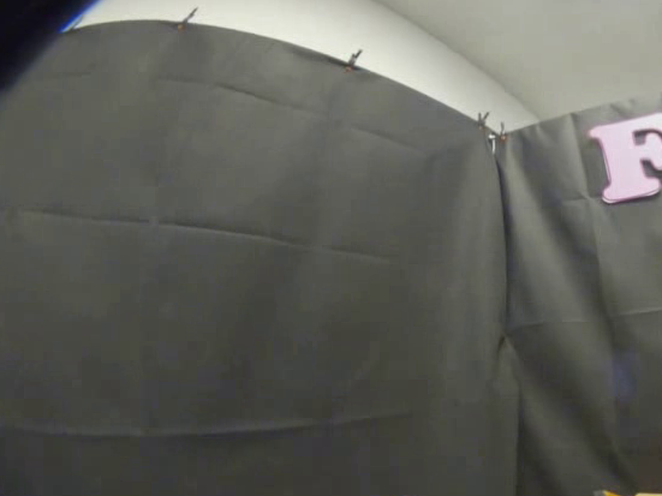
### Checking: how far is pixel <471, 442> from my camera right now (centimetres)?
About 82.8 centimetres

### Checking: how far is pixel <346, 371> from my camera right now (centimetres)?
About 75.4 centimetres

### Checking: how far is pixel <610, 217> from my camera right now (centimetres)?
About 92.7 centimetres

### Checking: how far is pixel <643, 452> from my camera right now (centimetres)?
About 65.0 centimetres

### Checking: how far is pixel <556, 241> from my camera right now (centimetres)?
About 103.8 centimetres

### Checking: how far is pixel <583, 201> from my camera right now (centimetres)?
About 101.2 centimetres

